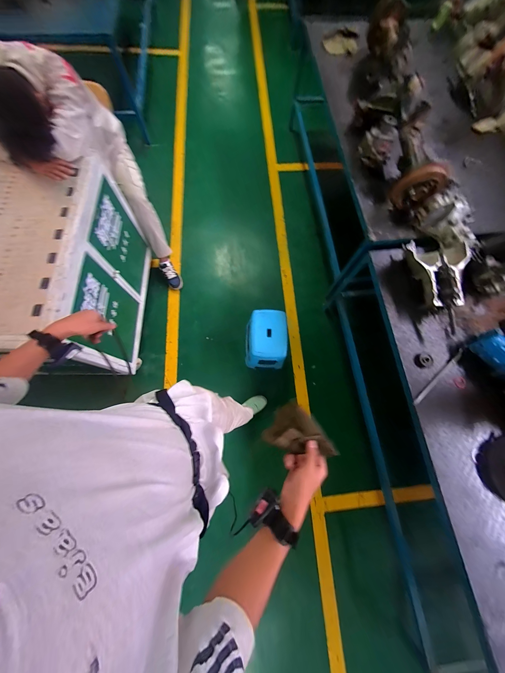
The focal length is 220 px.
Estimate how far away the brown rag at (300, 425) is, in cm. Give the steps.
Opposite edges: (278, 408), (333, 457)
Real size ≈ 16.8 cm
Apparent size = √((333 − 278)² + (457 − 408)²) = 74 px
Depth = focal length × real size ÷ apparent size = 220 × 16.8 ÷ 74 = 49.9 cm
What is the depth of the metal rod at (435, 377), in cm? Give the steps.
Opposite edges: (463, 350), (413, 403)
Real size ≈ 31.7 cm
Apparent size = √((463 − 413)² + (403 − 350)²) = 73 px
Depth = focal length × real size ÷ apparent size = 220 × 31.7 ÷ 73 = 95.5 cm
